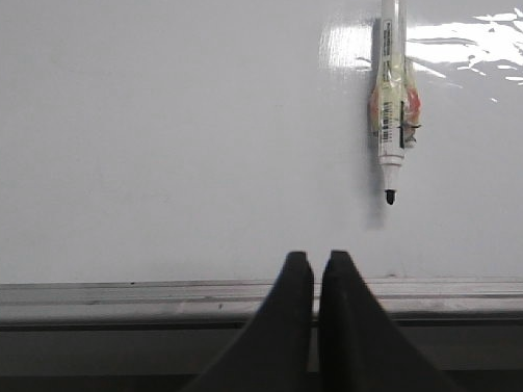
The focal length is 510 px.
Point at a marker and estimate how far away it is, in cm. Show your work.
Position in the image: (392, 74)
Opposite edges: (375, 91), (406, 91)
Span in pixels = 406 - 375 = 31 px
Physical span ≈ 1.7 cm
Distance from the camera = focal length · physical span / span in pixels = 510 · 1.7 / 31 = 28.0 cm
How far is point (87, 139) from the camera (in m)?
0.30
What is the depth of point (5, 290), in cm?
27.5
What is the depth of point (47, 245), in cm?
28.4
